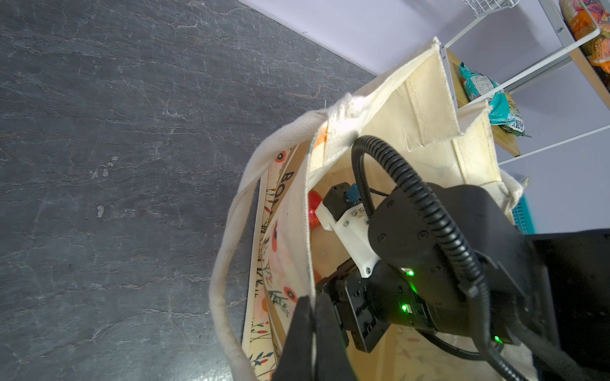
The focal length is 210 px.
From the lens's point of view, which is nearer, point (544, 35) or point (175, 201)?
point (175, 201)

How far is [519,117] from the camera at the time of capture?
0.586 metres

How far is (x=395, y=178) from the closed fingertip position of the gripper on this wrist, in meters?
0.068

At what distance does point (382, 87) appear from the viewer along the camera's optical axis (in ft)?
0.445

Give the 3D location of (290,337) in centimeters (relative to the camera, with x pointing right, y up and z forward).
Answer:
(-0.6, -4.6, 7.0)

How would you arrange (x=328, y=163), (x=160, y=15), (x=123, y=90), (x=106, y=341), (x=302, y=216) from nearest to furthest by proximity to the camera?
(x=302, y=216), (x=328, y=163), (x=106, y=341), (x=123, y=90), (x=160, y=15)

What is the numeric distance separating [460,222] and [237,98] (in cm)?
40.4

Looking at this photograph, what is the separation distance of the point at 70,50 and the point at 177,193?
23.8 cm

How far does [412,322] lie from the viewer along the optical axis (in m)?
0.166

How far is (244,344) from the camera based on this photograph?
0.968 feet

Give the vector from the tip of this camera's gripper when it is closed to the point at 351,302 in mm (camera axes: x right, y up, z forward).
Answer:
(38, -41, 89)

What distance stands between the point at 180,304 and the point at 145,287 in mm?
45

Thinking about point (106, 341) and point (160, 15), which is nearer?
point (106, 341)

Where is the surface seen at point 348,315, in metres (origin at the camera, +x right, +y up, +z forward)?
(0.034, -0.103, 0.184)

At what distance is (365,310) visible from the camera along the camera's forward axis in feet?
0.620

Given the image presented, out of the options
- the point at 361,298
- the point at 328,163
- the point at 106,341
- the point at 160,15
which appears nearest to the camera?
the point at 328,163

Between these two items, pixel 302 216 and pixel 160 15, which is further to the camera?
pixel 160 15

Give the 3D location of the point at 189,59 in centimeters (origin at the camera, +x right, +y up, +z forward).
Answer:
(-21.1, 21.4, 38.2)

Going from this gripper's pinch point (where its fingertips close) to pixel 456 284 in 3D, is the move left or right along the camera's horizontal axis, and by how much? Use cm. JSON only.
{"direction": "right", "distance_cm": 7.7}

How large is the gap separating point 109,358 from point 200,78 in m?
0.388

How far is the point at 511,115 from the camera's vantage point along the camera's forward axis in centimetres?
53.9

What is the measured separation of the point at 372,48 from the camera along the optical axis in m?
0.625

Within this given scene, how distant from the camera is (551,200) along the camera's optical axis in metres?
0.628

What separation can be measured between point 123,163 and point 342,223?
30.4 cm

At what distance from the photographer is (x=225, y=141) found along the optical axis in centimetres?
36.9

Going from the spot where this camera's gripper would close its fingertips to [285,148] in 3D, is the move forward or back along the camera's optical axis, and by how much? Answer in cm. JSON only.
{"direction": "forward", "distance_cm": 2.1}

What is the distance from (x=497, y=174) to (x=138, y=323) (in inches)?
16.63
